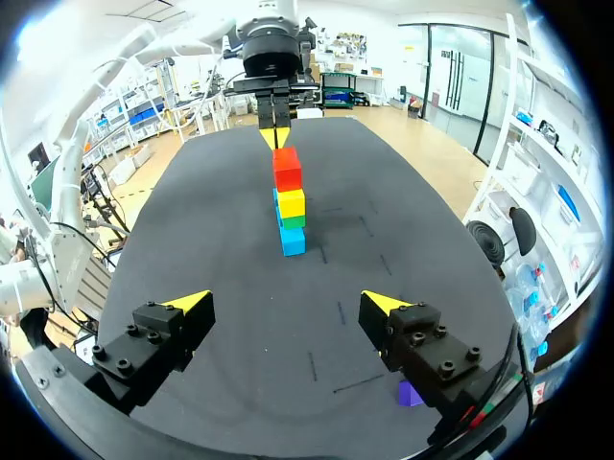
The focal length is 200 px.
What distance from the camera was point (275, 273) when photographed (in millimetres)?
264

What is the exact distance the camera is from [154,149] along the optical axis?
277.7 cm

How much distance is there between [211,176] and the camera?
0.448 metres

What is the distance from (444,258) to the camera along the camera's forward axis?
25.4cm

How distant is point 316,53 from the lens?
10.011 feet

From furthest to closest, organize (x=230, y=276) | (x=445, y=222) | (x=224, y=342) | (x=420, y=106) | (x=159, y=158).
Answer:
(x=420, y=106) > (x=159, y=158) > (x=445, y=222) > (x=230, y=276) > (x=224, y=342)

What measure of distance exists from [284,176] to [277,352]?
0.649 feet

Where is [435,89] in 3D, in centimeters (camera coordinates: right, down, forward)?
(295.4, -282.8, 277.8)

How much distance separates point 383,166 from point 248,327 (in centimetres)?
43.7

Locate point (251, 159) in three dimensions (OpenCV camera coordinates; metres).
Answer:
(-0.109, -0.164, 0.493)

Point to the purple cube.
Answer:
(410, 394)

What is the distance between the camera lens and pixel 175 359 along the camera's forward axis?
0.188ft

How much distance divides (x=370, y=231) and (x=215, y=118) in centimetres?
257.8

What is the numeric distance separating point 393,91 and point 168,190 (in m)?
5.269

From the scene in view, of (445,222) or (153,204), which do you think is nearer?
(445,222)

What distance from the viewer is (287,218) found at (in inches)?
9.94

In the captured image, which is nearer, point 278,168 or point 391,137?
point 278,168

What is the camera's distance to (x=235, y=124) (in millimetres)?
2983
